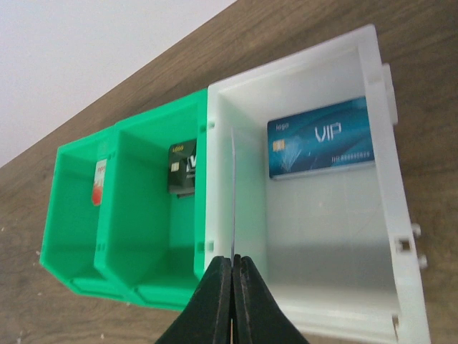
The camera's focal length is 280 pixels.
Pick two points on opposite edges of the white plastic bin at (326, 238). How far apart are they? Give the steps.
Actual size: about 11.8 cm
Opposite edges: (206, 212), (401, 183)
Size in the image = sqrt((401 - 206)^2 + (212 - 183)^2) = 197 px
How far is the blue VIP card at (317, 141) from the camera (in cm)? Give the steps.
Actual size: about 5.3 cm
Opposite edges: (312, 110), (323, 171)
Size in the image = sqrt((323 - 312)^2 + (171 - 110)^2) = 62 px
Distance from the camera = focal length * actual size / size in the image = 280 * 5.3 / 62 = 23.9 cm
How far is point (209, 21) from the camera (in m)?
0.363
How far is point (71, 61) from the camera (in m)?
0.400
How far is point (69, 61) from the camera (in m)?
0.399
